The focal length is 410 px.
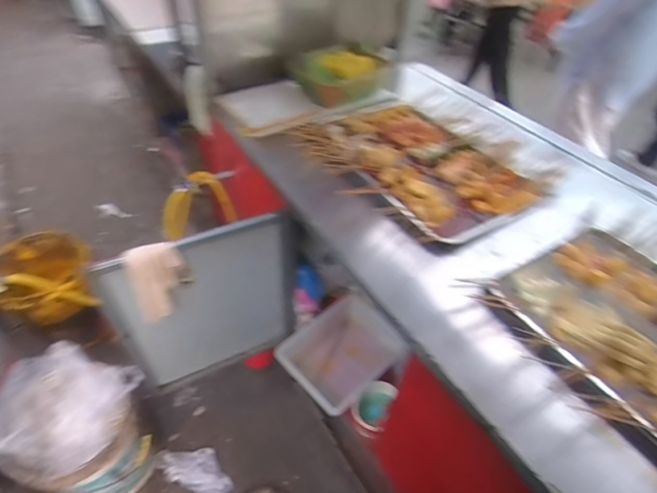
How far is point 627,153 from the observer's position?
2120mm

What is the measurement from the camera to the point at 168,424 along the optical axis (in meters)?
1.33

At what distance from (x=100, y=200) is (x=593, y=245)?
2158 millimetres

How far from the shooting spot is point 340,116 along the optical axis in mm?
1191

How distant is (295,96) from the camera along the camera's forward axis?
121.4cm

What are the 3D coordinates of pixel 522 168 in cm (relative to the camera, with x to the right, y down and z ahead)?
(50.5, -20.3, 105.5)

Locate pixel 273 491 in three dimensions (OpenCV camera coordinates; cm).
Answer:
(-16.5, 73.4, 121.8)

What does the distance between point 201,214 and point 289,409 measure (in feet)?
3.45

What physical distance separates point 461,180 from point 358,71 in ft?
1.61

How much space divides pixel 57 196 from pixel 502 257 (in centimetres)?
226.7

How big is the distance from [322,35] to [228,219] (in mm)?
772

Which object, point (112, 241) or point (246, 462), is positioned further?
point (112, 241)

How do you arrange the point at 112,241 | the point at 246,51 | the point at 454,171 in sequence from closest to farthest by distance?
the point at 454,171 < the point at 246,51 < the point at 112,241

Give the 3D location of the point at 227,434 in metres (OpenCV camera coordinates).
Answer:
(-0.319, 0.593, 1.278)

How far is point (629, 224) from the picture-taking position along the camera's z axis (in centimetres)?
89.0

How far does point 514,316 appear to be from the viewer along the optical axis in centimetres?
71.9

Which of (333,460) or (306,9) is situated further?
(306,9)

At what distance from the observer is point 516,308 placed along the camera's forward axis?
28.20 inches

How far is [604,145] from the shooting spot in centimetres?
205.5

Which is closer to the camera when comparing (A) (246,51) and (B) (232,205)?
(B) (232,205)

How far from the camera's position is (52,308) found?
1.35 metres

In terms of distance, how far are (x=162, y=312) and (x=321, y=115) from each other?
71.4 cm

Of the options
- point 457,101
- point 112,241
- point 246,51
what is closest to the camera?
point 457,101
